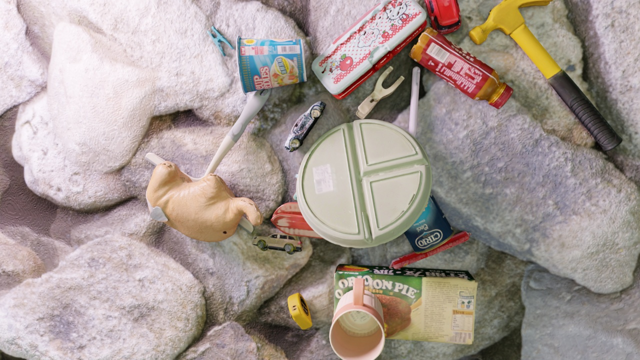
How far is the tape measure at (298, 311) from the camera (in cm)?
82.8
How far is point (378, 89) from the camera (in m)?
0.771
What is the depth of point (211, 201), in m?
0.760
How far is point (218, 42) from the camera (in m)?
0.814
